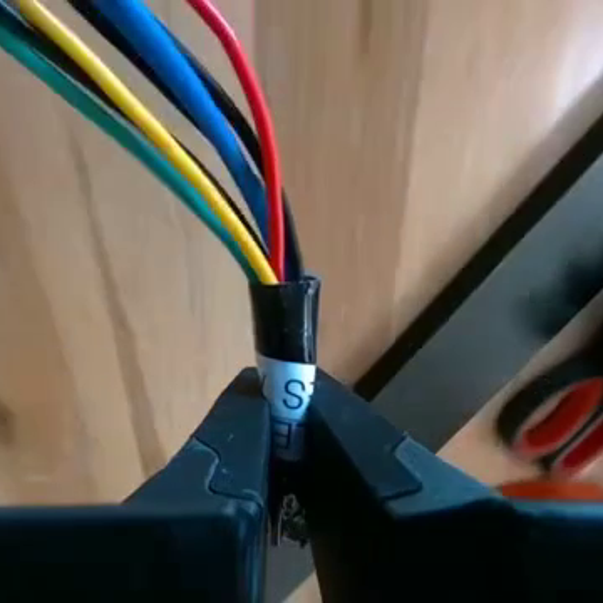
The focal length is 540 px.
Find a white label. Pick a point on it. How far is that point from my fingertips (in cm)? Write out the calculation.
Where the fingertips would meet: pixel (287, 395), depth ≈ 10.9 cm
White label: pixel (288, 377), depth ≈ 8.5 cm
Forward = object depth − fingertip depth = 8.5 − 10.9 = -2.4 cm
Right of the fingertips ≈ -0.2 cm
Down from the fingertips ≈ -0.7 cm
Total distance = √(forward² + right² + down²) = √((-2.4)² + (-0.2)² + (-0.7)²) = 2.5 cm
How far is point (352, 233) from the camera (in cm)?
15.6
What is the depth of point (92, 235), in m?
0.132
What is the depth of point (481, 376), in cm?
20.3
